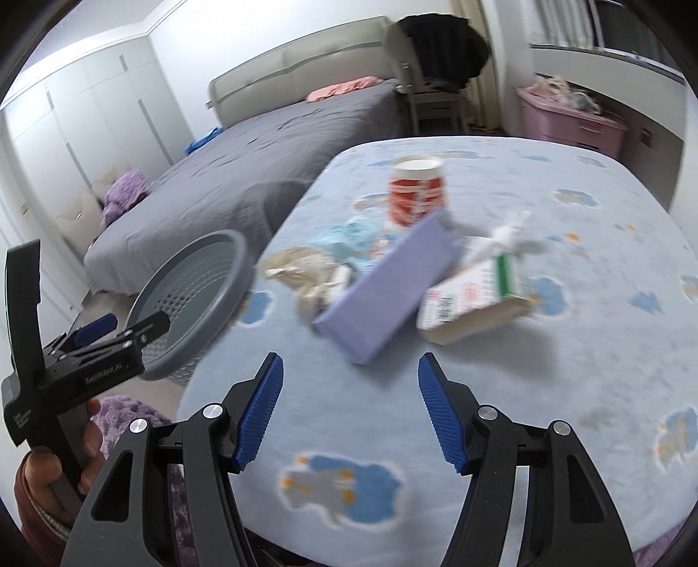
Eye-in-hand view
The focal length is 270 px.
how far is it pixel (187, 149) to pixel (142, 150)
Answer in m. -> approx. 0.543 meters
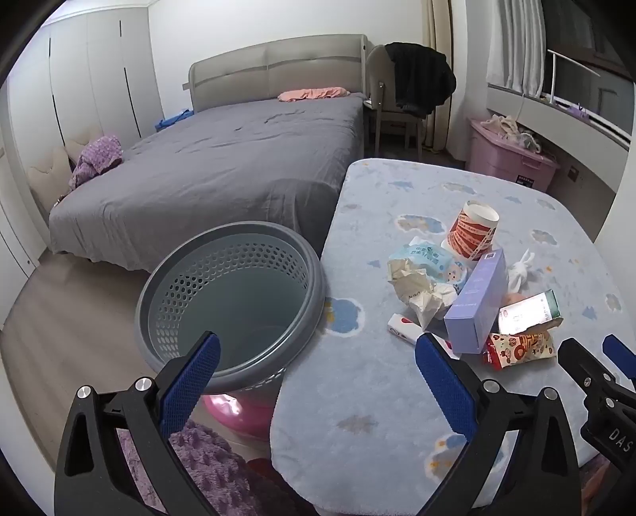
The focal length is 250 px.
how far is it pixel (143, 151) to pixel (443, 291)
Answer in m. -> approx. 1.585 meters
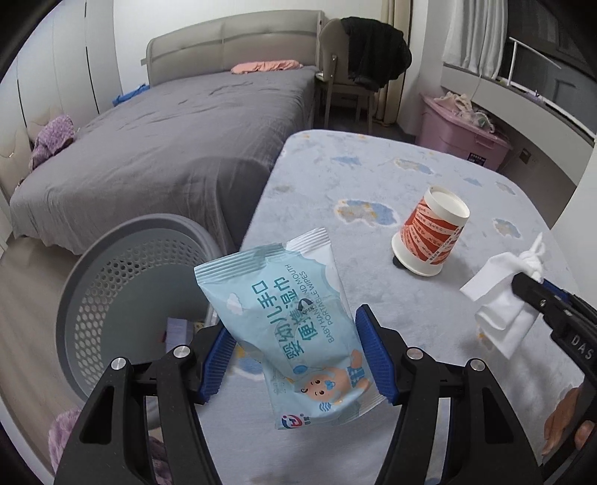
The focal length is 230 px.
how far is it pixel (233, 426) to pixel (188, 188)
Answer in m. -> approx. 0.340 meters
